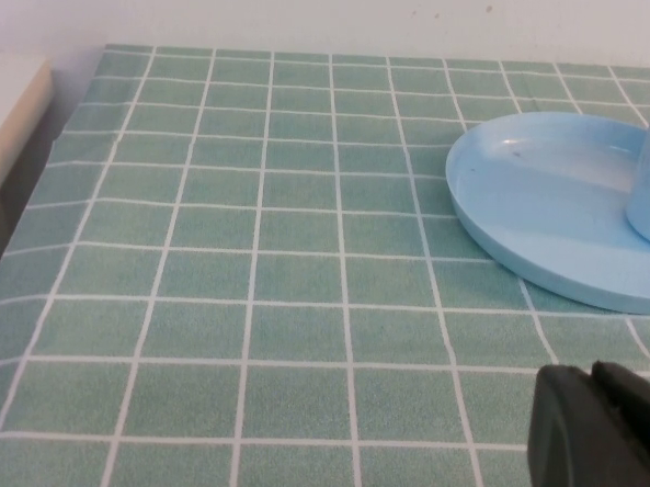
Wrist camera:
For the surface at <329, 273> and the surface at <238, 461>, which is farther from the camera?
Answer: surface at <329, 273>
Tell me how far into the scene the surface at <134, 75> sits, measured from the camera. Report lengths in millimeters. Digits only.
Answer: 528
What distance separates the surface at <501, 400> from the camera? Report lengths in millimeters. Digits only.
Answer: 298
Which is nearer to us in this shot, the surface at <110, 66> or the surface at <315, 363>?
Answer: surface at <315, 363>
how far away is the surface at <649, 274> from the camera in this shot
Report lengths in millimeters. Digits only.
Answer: 368
